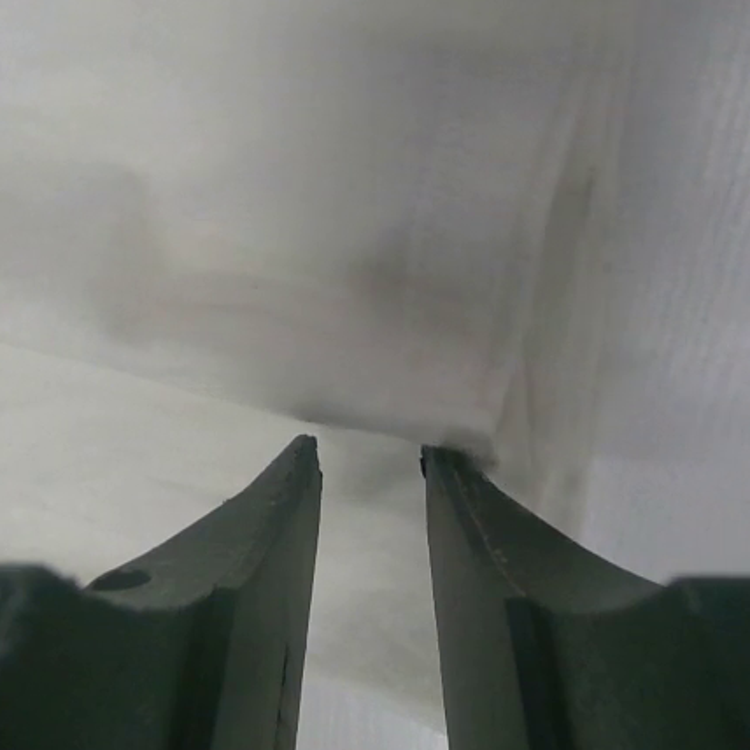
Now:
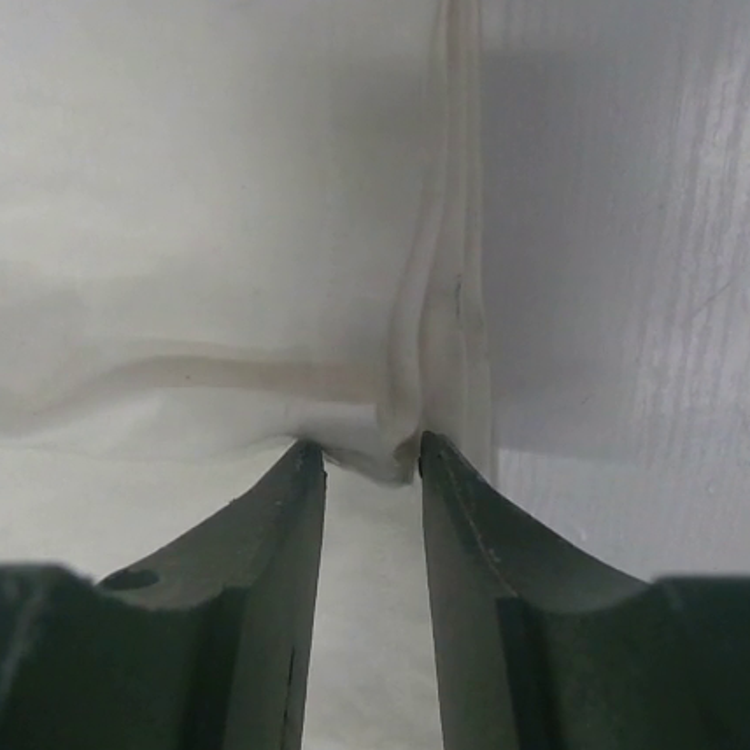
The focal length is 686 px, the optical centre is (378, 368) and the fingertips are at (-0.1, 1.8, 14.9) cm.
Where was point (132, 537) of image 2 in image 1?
[175, 462]
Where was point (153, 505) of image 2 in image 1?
[202, 427]
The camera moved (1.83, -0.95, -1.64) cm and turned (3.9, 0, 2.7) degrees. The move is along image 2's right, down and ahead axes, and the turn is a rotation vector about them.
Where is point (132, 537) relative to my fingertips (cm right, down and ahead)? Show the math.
In image 1: (175, 462)
Lens distortion: small
Corrected for the turn = (175, 462) rotated by (-3.9, 0, -2.7) degrees = (178, 520)
Parallax in x = 178 - 132 = 46 px
Pixels from centre = 178 - 378 = -200 px
Depth = (focal length * move right - pixels from centre * move ahead) / parallax = (686 * 1.83 - (-200) * (-1.64)) / 46 = (1255.38 - 328) / 46 = 927.38 / 46 = 20.2 cm
Right of the camera = (x - centre x) * depth / focal length = (132 - 378) * 20.2 / 686 = -7.2 cm
Down from the camera = (y - centre y) * depth / focal length = (537 - 368) * 20.2 / 686 = 5.0 cm
Offset = (right, down, depth) - fingertips = (-7.2, 5.0, 20.2) - (-0.1, 1.8, 14.9) = (-7.1, 3.2, 5.3) cm
If I closed now, would that point be between the fingertips? no
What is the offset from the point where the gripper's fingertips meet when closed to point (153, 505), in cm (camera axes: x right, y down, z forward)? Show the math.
In image 1: (202, 427)
Lens distortion: small
Corrected for the turn = (202, 427) rotated by (-3.9, 0, -2.7) degrees = (205, 483)
Parallax in x = 205 - 153 = 52 px
Pixels from centre = 205 - 378 = -173 px
Depth = (focal length * move right - pixels from centre * move ahead) / parallax = (686 * 1.83 - (-173) * (-1.64)) / 52 = (1255.38 - 283.72) / 52 = 971.66 / 52 = 18.7 cm
Right of the camera = (x - centre x) * depth / focal length = (153 - 378) * 18.7 / 686 = -6.1 cm
Down from the camera = (y - centre y) * depth / focal length = (505 - 368) * 18.7 / 686 = 3.7 cm
Offset = (right, down, depth) - fingertips = (-6.1, 3.7, 18.7) - (-0.1, 1.8, 14.9) = (-6.0, 1.9, 3.8) cm
If I closed now, would that point be between the fingertips? no
